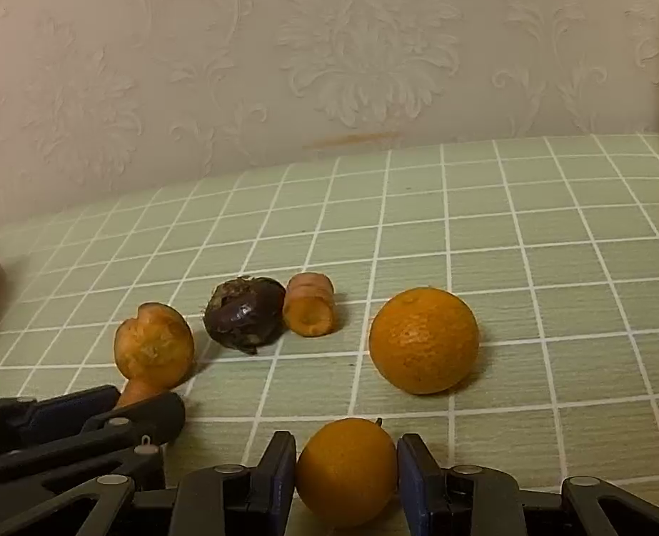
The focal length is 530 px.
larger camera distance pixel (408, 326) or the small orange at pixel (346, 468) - pixel (408, 326)
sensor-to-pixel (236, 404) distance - 21.1 cm
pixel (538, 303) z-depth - 21.8 cm
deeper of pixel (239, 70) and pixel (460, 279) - pixel (239, 70)
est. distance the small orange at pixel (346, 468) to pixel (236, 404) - 9.7 cm
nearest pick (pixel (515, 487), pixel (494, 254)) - pixel (515, 487)
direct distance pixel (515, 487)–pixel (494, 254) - 18.2 cm
